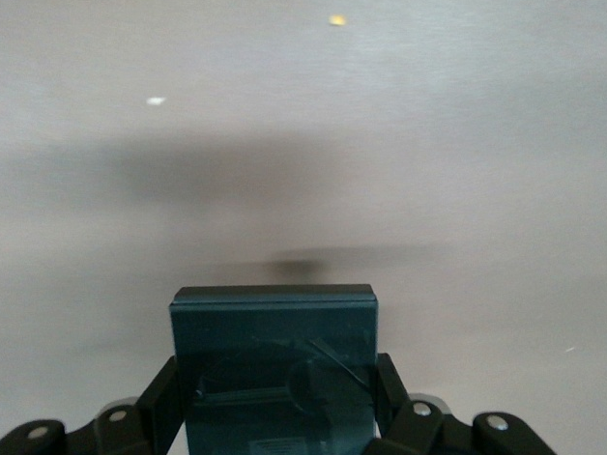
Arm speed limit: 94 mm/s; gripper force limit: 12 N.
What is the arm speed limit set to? 94 mm/s
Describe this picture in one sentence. A dark, glossy teal rectangular panel sits between black robot gripper arms at the bottom, in front of a plain greyish surface with a small yellow speck and a small white speck on it.
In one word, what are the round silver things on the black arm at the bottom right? Screws
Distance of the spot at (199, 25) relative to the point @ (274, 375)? 5.4 inches
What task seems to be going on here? It's not clear, but the gripper may be reaching toward the small specks on the surface.
